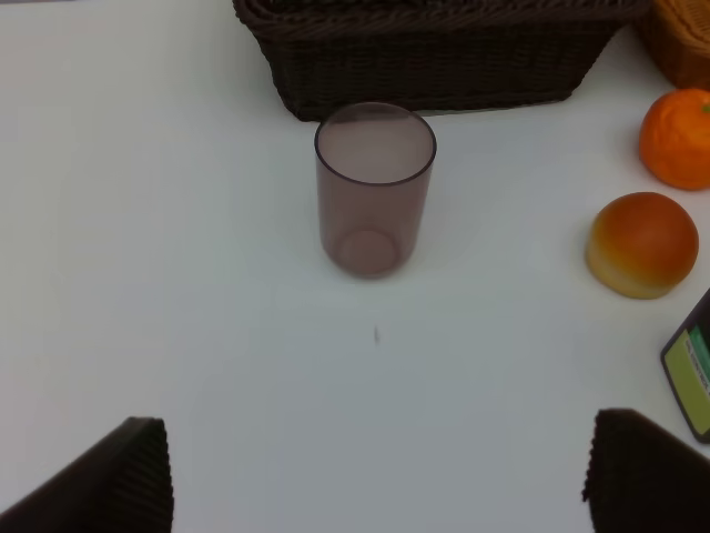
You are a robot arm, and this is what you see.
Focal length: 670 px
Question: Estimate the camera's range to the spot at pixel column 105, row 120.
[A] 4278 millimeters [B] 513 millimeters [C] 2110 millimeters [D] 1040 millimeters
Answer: [B] 513 millimeters

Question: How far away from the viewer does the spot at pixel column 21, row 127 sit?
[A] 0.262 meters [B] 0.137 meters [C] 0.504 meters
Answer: [C] 0.504 meters

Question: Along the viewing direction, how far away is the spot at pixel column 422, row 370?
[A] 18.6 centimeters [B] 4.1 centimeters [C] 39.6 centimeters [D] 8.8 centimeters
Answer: [C] 39.6 centimeters

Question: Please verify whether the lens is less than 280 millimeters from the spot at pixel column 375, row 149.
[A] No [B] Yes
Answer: [A] No

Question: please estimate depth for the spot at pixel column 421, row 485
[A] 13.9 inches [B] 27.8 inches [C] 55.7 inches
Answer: [A] 13.9 inches

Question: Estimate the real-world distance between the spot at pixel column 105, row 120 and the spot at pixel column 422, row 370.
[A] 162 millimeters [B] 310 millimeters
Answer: [B] 310 millimeters

